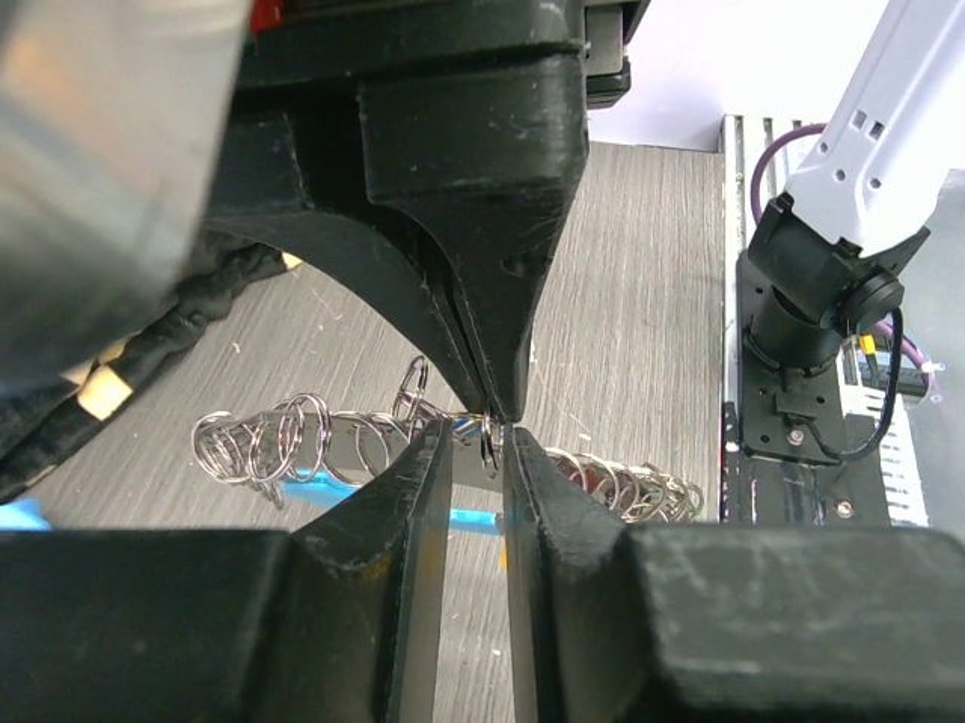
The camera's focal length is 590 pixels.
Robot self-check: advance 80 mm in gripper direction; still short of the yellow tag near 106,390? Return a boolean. true
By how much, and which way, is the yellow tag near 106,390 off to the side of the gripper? 291 mm to the left, more or less.
